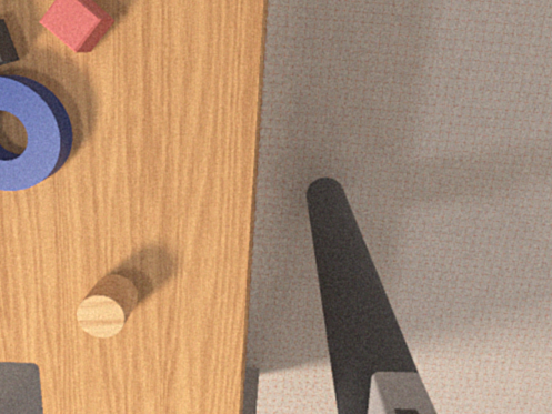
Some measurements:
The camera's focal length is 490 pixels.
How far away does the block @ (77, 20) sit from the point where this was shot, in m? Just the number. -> 0.276
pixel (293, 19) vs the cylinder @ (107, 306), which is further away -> pixel (293, 19)
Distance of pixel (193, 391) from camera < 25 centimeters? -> No
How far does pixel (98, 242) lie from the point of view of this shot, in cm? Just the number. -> 34.7
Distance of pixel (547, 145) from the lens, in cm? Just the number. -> 110.9
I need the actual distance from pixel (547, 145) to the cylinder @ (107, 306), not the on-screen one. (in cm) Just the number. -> 108.8
